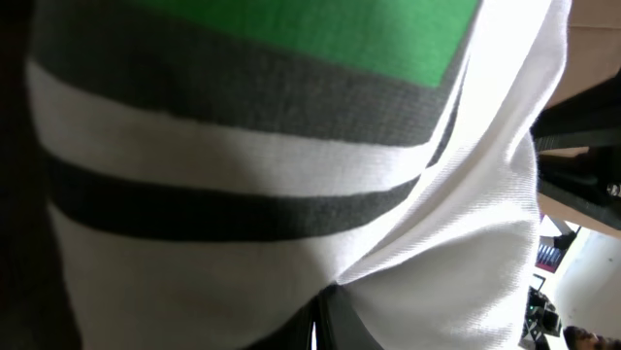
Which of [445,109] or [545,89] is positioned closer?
[445,109]

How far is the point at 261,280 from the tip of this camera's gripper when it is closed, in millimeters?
24

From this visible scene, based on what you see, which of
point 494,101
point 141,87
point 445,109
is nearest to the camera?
point 141,87

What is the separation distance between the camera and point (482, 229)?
0.374ft

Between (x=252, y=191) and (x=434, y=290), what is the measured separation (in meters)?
0.079

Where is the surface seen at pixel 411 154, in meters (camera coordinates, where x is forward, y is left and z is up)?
(0.077, -0.024, 0.005)

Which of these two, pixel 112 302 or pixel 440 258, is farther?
pixel 440 258

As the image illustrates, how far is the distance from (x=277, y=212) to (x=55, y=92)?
0.154ft

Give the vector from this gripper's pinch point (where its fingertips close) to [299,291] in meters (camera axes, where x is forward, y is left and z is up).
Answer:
(-0.014, 0.003, 0.004)

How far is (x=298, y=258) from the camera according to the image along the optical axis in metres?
0.077

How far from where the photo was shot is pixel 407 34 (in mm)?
61

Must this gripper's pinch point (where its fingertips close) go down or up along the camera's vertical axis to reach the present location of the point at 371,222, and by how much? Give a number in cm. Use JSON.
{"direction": "up", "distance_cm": 2.1}

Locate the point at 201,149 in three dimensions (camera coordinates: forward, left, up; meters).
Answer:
(0.060, 0.021, 0.005)

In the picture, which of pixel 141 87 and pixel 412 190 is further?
pixel 412 190

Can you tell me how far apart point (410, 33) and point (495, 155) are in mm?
69

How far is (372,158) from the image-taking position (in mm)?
72

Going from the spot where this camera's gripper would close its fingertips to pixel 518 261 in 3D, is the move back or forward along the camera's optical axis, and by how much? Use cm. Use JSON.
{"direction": "forward", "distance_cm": 2.0}

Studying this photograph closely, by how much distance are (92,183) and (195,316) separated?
3.8 cm

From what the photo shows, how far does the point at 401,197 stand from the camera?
0.281 feet

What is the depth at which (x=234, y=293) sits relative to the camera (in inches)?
2.94

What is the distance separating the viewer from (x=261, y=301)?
78 mm

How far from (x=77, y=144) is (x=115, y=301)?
0.121 ft

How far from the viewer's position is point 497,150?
0.359ft

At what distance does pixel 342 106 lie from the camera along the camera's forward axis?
2.49 inches

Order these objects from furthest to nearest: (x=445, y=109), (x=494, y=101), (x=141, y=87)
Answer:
(x=494, y=101)
(x=445, y=109)
(x=141, y=87)

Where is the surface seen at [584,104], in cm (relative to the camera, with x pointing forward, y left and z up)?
(14.7, -12.8, 3.3)
